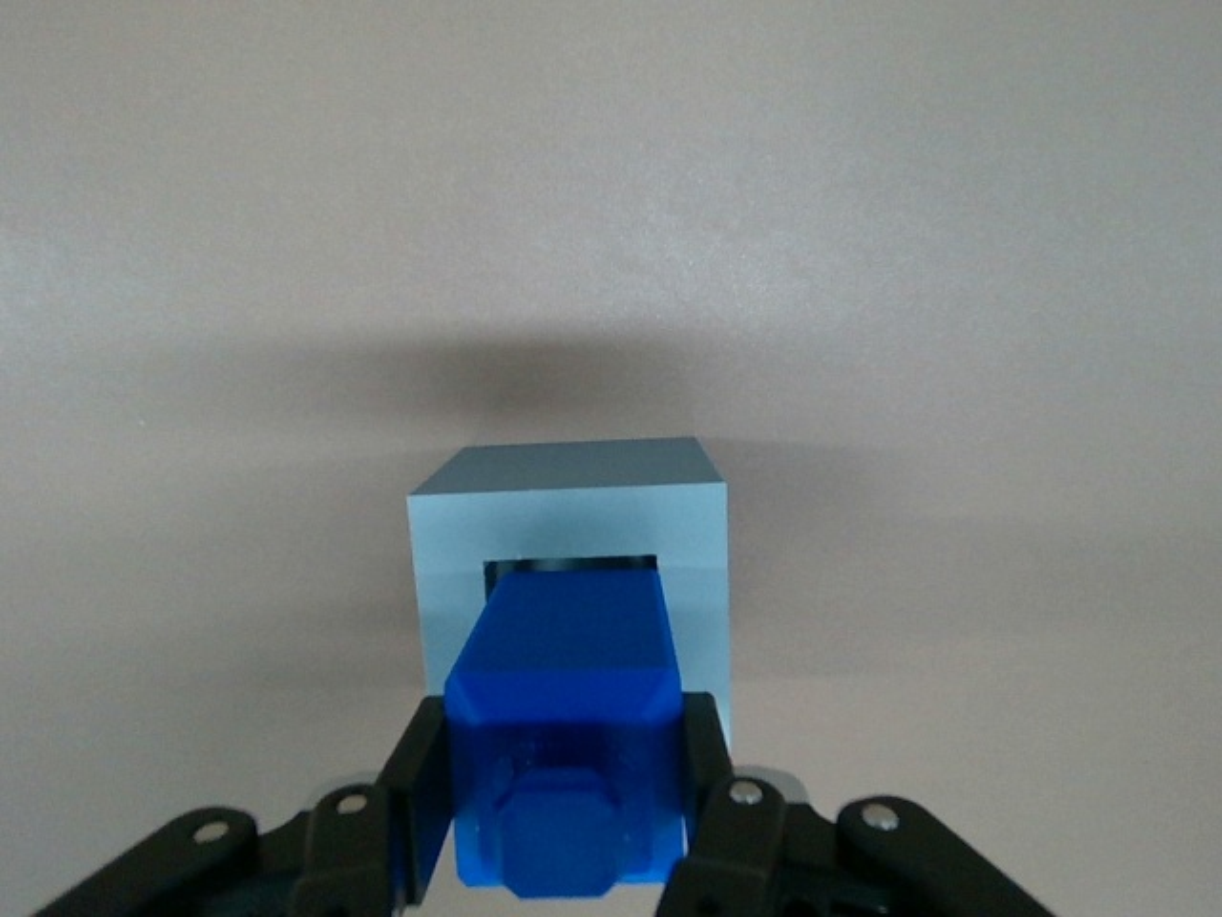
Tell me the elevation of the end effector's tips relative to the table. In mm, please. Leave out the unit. 139
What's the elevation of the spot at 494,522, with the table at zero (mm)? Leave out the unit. 78
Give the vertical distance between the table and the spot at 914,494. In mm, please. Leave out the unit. 0
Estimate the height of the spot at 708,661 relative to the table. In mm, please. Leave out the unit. 77
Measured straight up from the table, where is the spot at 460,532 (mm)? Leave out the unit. 78
